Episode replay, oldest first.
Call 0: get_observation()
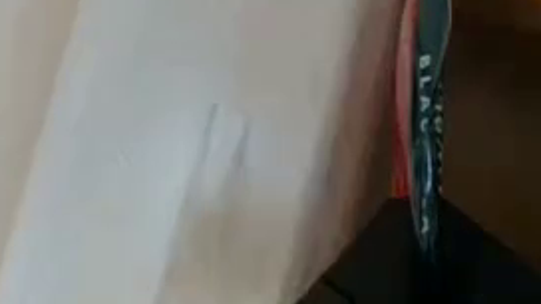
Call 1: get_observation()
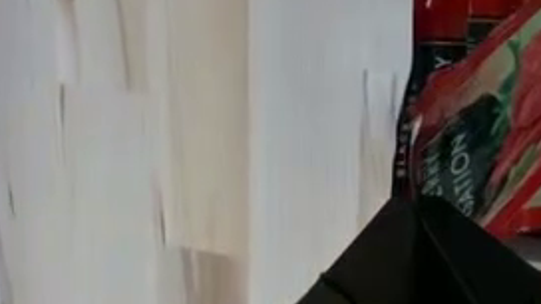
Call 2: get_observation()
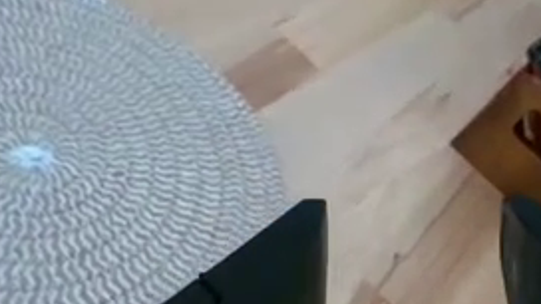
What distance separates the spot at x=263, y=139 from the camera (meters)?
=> 0.298 meters
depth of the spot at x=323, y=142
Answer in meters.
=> 0.322 meters
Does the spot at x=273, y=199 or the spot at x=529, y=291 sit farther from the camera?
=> The spot at x=273, y=199
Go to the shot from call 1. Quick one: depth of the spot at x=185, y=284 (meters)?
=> 0.273 meters
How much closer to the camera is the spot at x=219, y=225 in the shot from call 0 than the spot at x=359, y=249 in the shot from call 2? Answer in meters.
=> 0.111 meters
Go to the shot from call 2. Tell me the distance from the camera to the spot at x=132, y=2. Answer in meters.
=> 0.328 meters
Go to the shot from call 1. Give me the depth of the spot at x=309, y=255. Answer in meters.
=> 0.244 meters
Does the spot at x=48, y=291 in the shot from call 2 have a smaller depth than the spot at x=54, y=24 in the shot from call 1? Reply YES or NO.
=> YES
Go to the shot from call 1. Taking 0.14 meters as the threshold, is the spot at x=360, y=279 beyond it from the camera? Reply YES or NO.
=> NO
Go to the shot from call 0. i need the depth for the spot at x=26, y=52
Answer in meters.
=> 0.188 meters
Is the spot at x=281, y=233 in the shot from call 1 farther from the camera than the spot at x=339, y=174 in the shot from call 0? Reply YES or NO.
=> YES
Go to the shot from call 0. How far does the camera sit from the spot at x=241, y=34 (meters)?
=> 0.179 meters
